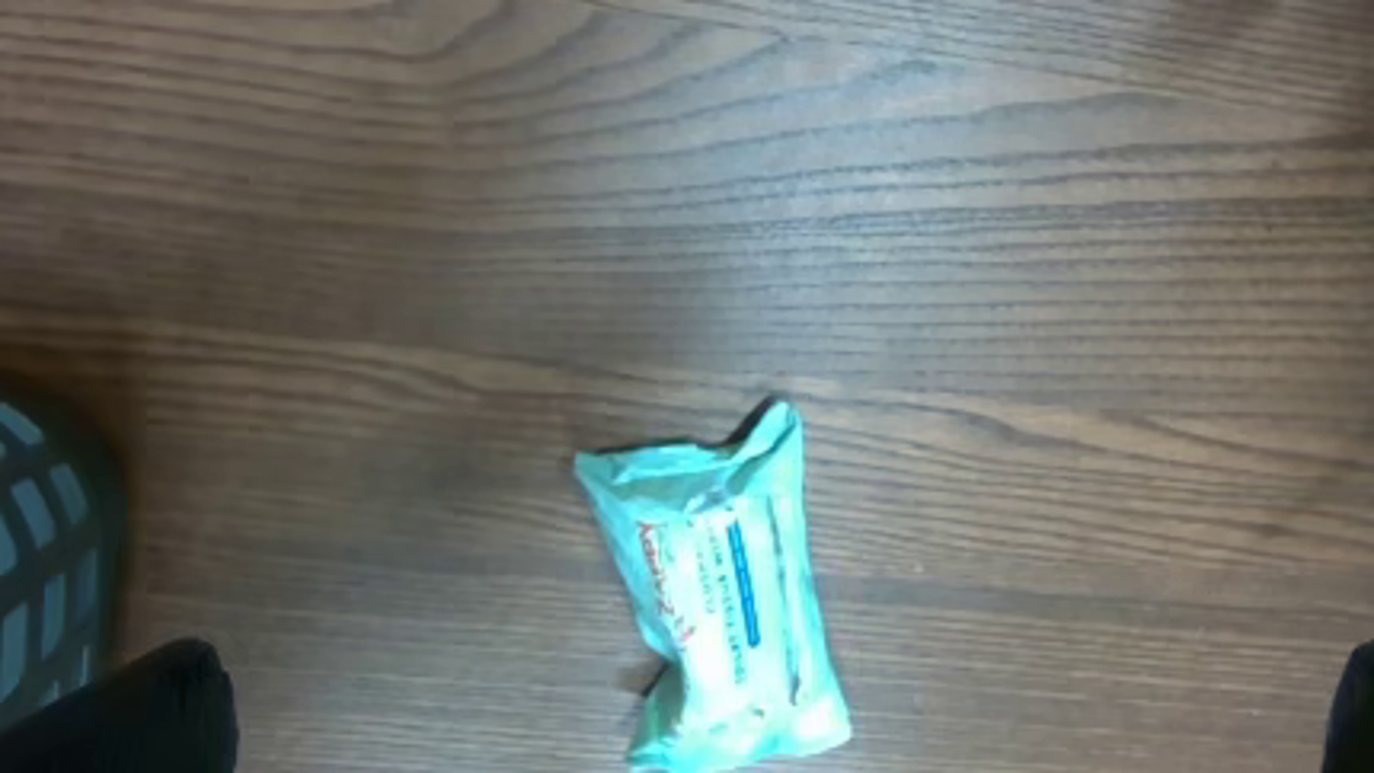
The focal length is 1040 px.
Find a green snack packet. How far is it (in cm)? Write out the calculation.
Position in the image: (701, 506)
Edge pixels: (688, 445), (747, 762)
Span in the image = √((747 − 688)² + (762 − 445)²) = 322 px
Real span ≈ 11.4 cm
Depth = focal length × real span / span in the image = 1040 × 11.4 / 322 = 36.8 cm
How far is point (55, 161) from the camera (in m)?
0.335
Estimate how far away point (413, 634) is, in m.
0.371
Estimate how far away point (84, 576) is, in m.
0.304
